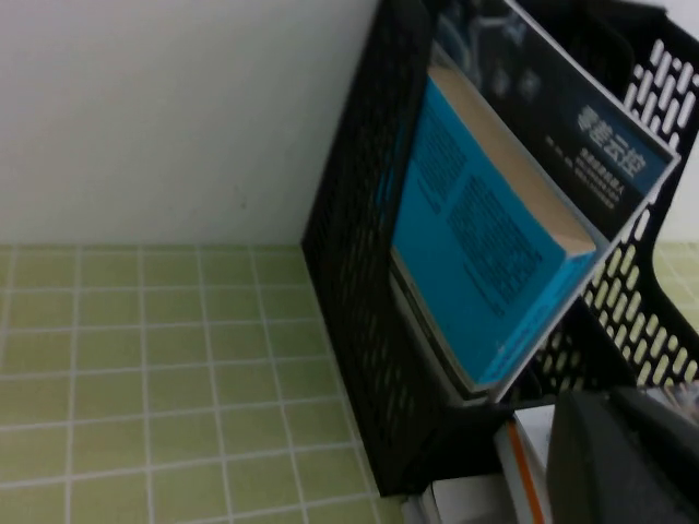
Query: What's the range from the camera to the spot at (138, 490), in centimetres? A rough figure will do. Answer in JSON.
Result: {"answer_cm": 43}
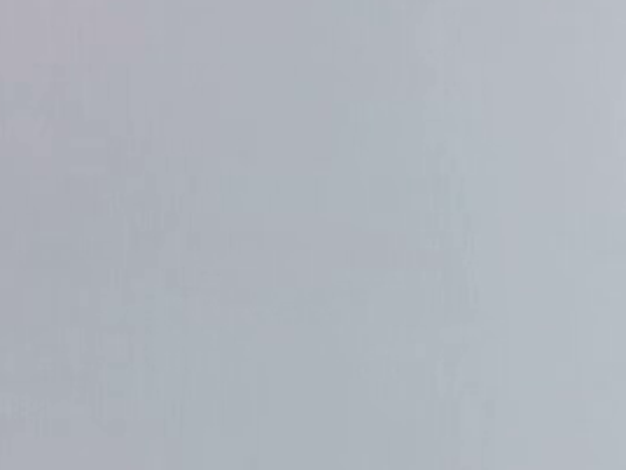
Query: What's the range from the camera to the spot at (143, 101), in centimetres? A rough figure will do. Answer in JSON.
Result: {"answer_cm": 43}
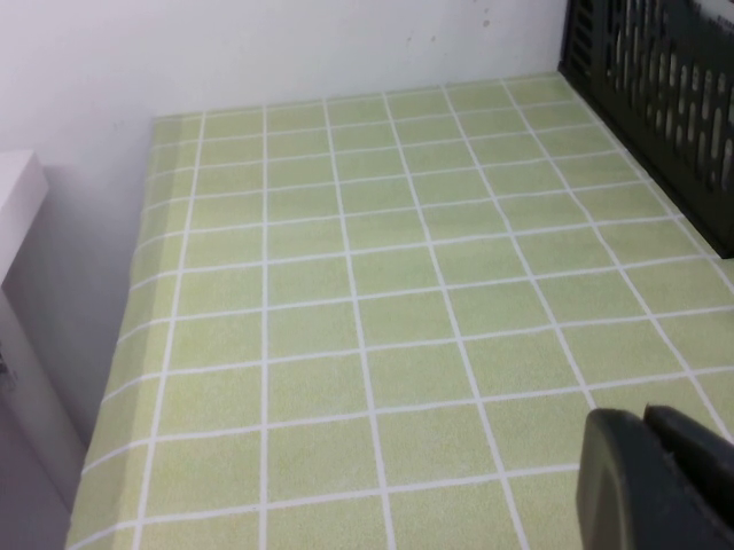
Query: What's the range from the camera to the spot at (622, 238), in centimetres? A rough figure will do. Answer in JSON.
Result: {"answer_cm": 41}
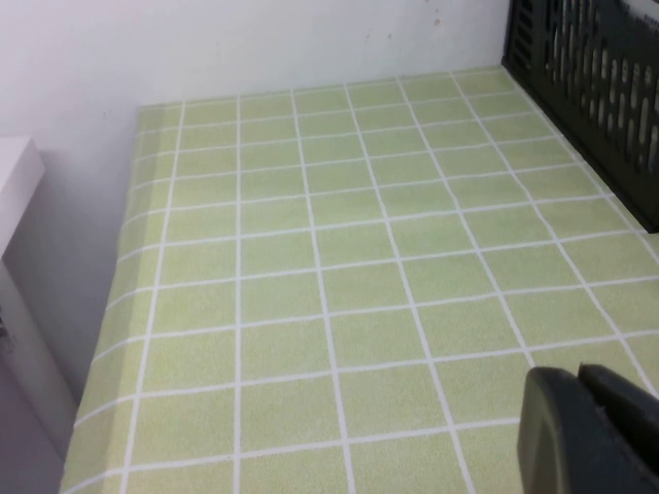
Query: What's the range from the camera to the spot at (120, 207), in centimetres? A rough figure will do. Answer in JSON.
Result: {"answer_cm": 63}
